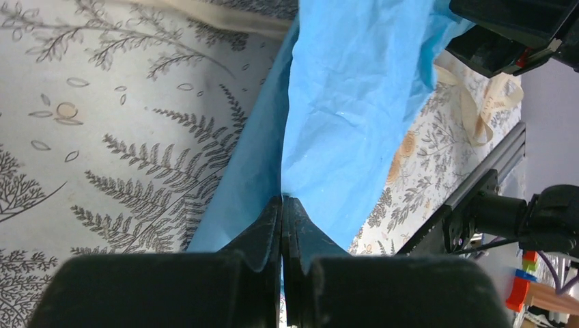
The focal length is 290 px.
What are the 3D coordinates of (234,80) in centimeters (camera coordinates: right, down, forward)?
(-3.6, -5.6, 18.9)

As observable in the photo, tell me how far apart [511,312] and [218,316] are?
0.954 m

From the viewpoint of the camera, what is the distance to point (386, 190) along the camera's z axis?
1.029 ft

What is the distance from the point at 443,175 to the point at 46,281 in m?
0.422

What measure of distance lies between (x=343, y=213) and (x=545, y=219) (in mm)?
346

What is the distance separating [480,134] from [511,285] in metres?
0.458

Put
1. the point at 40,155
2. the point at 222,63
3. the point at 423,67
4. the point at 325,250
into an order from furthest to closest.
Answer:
the point at 423,67, the point at 222,63, the point at 40,155, the point at 325,250

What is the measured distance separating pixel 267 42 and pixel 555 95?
671mm

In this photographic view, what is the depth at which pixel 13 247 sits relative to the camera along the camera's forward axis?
0.129 m

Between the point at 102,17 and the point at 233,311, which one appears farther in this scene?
the point at 102,17

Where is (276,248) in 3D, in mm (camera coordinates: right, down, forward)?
(-4, 23, 83)

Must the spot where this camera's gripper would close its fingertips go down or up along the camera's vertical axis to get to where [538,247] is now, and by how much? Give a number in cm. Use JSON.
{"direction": "down", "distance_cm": 8.7}

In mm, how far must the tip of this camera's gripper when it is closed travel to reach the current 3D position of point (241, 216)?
28

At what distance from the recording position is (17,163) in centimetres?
12.7

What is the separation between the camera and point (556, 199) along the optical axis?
1.249 ft

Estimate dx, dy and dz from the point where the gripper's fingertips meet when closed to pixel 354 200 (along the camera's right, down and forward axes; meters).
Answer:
(0.045, 0.004, 0.049)

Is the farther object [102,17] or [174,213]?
[174,213]

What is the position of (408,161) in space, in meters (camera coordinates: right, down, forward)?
(0.136, -0.006, 0.338)

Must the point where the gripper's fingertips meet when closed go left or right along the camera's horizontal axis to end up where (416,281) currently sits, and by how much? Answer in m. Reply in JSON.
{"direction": "right", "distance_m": 0.016}

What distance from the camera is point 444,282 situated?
0.102 feet

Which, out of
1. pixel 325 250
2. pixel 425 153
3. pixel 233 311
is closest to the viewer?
pixel 233 311

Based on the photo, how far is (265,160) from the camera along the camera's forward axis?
0.156 meters

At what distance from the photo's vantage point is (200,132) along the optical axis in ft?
0.583

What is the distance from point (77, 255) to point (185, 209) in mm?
56

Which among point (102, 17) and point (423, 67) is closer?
point (102, 17)

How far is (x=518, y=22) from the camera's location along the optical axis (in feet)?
0.746

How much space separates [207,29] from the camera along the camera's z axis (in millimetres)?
174
